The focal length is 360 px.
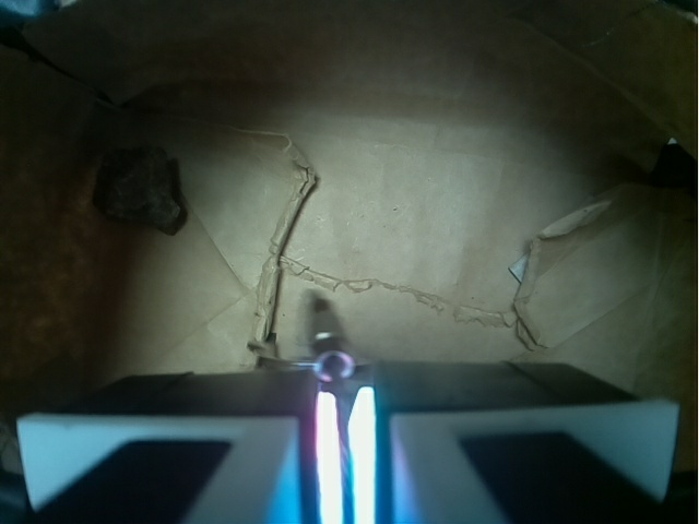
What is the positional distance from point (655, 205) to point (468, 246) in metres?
0.078

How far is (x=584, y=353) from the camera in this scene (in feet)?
0.470

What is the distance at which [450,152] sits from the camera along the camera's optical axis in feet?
0.495

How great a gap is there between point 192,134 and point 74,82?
0.162 feet

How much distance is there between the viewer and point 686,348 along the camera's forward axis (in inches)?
5.11

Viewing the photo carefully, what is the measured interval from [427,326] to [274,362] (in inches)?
2.66

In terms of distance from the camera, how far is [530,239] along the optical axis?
0.147 m

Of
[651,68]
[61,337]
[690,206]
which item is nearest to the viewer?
[651,68]

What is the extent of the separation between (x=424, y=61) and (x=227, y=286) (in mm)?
122

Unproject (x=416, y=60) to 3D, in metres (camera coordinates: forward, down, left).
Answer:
(0.134, -0.079, -0.032)

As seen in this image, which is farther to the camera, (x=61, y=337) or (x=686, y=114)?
(x=61, y=337)

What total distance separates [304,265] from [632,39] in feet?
0.427

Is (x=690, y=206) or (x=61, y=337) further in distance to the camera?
(x=61, y=337)

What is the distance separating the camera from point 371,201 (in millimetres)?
155

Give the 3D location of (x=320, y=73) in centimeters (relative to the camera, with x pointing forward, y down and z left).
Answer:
(14.5, -7.9, 0.5)

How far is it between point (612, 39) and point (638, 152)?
0.246ft

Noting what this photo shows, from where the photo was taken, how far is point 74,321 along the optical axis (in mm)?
161

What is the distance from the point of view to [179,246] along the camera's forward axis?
16.2 centimetres

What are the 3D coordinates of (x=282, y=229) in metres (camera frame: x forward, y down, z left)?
(0.158, -0.016, 0.022)

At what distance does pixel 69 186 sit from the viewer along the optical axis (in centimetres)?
15.0

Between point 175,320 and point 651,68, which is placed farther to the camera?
point 175,320

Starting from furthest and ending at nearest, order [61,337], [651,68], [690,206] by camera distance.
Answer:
[61,337] > [690,206] > [651,68]

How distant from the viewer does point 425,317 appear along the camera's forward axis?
15.3 centimetres
